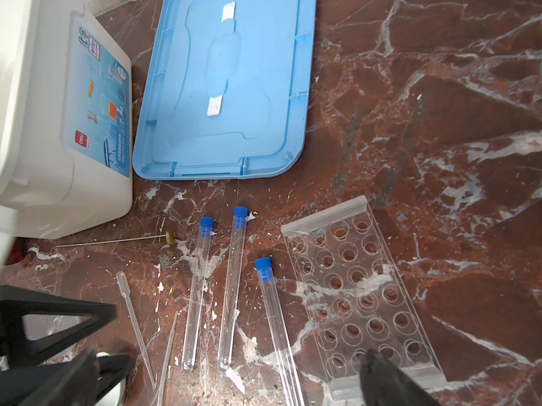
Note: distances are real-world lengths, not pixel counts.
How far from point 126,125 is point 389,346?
0.409 m

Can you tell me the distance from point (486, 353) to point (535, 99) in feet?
0.629

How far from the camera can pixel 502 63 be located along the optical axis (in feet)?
0.874

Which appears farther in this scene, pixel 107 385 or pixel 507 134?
pixel 507 134

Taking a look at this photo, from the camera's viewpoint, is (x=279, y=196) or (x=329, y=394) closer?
(x=329, y=394)

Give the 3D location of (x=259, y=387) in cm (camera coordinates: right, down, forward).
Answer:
(-1.2, 16.8, 25.1)

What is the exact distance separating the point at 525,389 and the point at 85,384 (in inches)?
10.83

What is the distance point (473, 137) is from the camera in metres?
0.258

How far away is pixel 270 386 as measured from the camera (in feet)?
0.818

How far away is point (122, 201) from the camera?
332 millimetres

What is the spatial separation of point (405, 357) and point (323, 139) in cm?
19.8

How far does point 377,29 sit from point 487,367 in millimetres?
303

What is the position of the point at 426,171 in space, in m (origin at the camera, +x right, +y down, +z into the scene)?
(0.134, -0.026, 0.261)

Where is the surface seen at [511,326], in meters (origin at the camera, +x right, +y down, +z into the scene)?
(0.170, 0.084, 0.220)

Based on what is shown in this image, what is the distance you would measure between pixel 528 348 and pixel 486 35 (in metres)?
0.243

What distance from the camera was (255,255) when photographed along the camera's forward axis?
0.940 feet

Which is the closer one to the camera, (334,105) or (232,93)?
(334,105)

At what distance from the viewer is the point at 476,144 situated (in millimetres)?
256

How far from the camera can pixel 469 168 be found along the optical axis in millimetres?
253

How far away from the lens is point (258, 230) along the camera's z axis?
0.292m

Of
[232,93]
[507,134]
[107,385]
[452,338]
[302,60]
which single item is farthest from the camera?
[232,93]

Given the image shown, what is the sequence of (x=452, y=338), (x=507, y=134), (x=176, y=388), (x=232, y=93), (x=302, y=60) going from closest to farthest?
(x=452, y=338), (x=507, y=134), (x=176, y=388), (x=302, y=60), (x=232, y=93)

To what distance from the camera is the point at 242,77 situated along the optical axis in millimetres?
343
